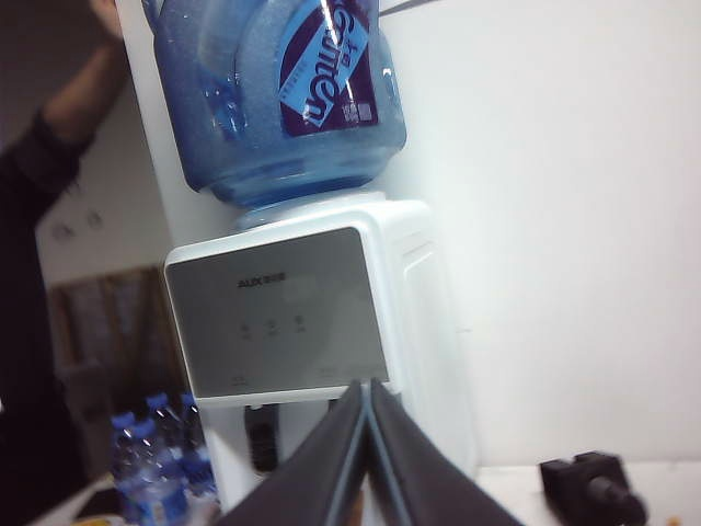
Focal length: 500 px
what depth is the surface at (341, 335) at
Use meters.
0.469
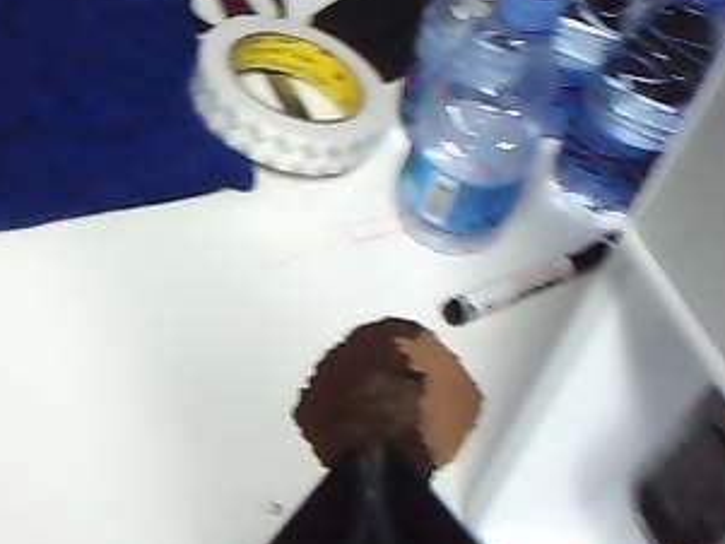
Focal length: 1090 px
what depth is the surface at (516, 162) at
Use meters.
0.557
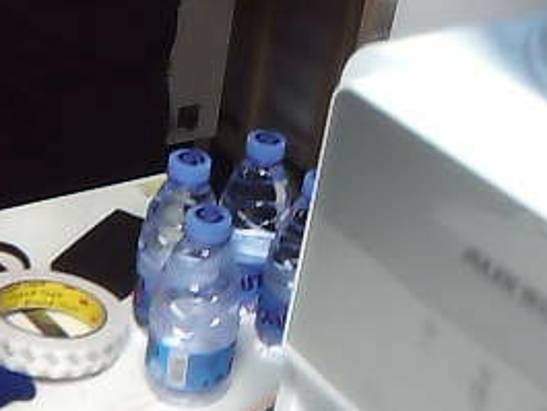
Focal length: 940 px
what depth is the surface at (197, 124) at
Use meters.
2.255
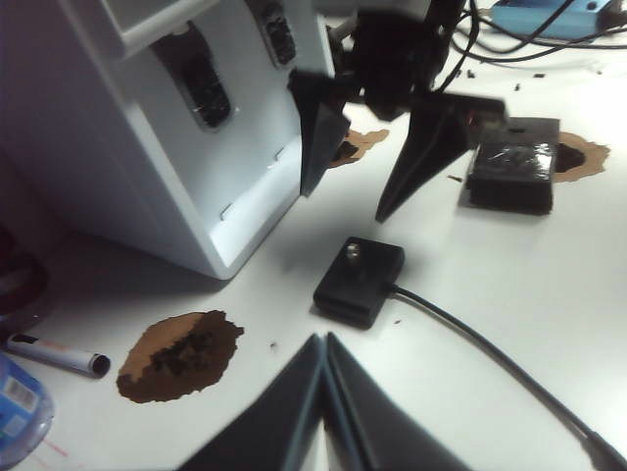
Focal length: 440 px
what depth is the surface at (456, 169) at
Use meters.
0.449
